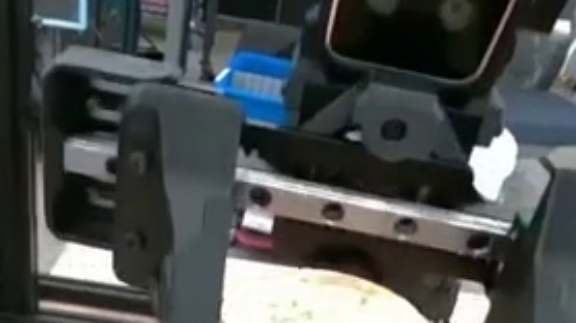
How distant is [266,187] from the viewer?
0.181 meters

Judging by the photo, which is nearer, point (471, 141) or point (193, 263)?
point (193, 263)

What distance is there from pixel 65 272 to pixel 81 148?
562 millimetres

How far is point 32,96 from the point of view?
54.5 cm

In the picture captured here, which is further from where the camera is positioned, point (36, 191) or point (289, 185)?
point (36, 191)

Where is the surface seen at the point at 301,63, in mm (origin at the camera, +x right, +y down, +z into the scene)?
(4, -28, 198)

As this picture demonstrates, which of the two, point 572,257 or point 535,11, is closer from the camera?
point 572,257

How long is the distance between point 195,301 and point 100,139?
83 mm

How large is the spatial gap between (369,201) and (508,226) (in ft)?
0.125

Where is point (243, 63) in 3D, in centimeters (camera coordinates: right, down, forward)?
(-15.9, -33.3, 238.4)

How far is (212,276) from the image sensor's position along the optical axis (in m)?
0.129

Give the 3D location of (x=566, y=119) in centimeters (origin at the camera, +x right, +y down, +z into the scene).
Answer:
(107.3, -15.4, 268.4)

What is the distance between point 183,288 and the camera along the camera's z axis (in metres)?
0.125

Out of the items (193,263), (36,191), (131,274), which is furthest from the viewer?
(36,191)

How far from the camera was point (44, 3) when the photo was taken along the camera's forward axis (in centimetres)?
238.7

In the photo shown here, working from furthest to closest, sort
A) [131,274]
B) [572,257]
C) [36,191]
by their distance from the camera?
[36,191], [131,274], [572,257]

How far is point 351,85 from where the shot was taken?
7.45 inches

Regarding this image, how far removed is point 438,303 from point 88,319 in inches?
19.83

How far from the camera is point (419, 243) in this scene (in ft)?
0.606

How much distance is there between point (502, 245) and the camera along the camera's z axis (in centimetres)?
18.1

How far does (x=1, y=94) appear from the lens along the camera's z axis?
1.742 ft

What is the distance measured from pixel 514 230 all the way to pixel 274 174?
66mm

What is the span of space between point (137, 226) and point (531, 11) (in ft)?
0.381
